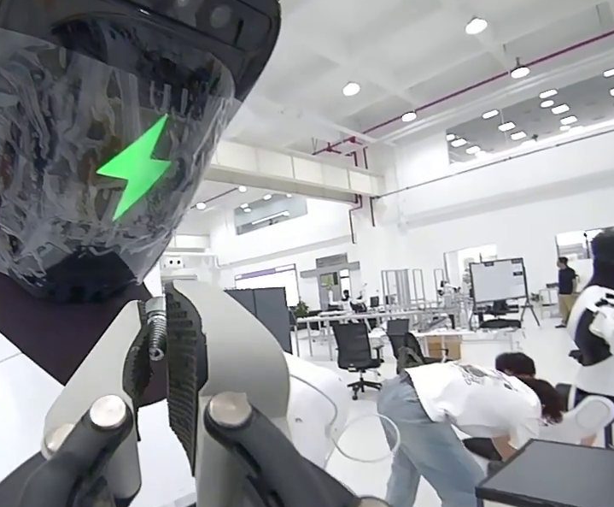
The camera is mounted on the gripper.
Point <193, 231> is at a depth of 627 cm.
Point <102, 2> is at a depth of 18 cm.
Point <363, 135> is at a depth of 700 cm.
Point <410, 122> is at a depth of 719 cm.
Point <540, 38> is at a depth of 554 cm.
